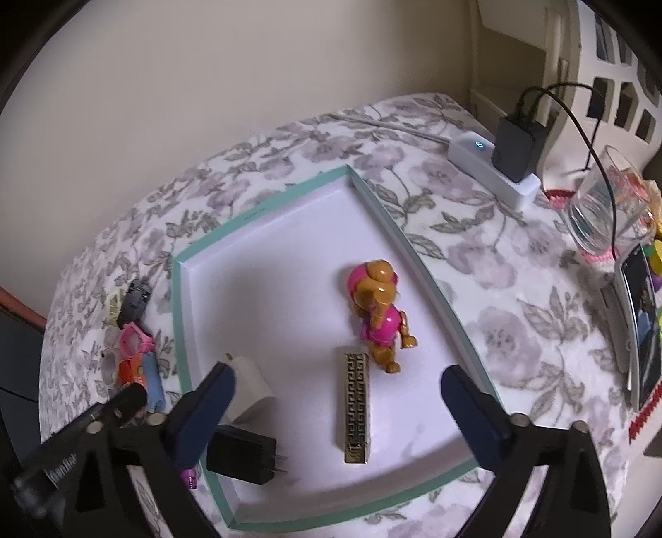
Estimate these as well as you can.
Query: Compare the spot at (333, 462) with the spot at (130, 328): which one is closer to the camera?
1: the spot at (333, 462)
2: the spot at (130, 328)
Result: 1: the spot at (333, 462)
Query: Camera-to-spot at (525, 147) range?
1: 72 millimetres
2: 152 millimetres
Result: 2: 152 millimetres
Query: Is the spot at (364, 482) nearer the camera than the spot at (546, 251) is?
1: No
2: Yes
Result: 2: Yes
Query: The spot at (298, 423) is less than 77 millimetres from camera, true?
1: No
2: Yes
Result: 1: No
